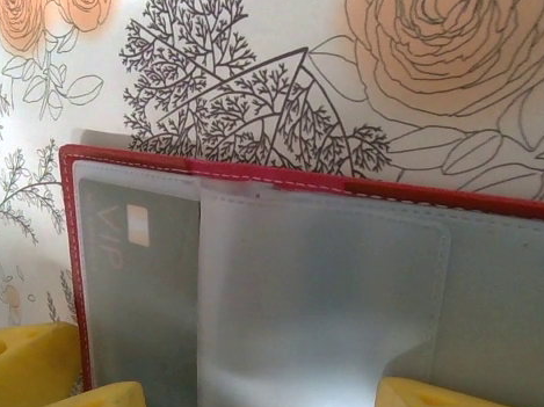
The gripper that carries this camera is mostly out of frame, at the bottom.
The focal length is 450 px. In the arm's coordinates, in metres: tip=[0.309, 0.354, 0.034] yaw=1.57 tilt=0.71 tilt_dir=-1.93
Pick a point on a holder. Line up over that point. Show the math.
Holder: pixel (346, 182)
Spot straight below the gripper: (293, 377)
Gap right in the image ≈ 0.010 m
Gap up in the image ≈ 0.044 m
Image right, in the arm's axes = (cos(yaw), sin(yaw)) = (cos(1.57), sin(1.57)) = (0.001, 1.000)
Image up, in the arm's axes = (-sin(yaw), cos(yaw)) = (-1.000, 0.001)
Move = gap right * image right + gap up * image up = 0.010 * (0.001, 1.000) + 0.044 * (-1.000, 0.001) = (-0.044, 0.010) m
Goal = tip + move = (0.309, 0.354) + (-0.044, 0.010) = (0.265, 0.364) m
Distance to move = sqrt((-0.044)^2 + 0.010^2) = 0.045 m
Lined up already (within 0.02 m)? 0.045 >= 0.02, so no
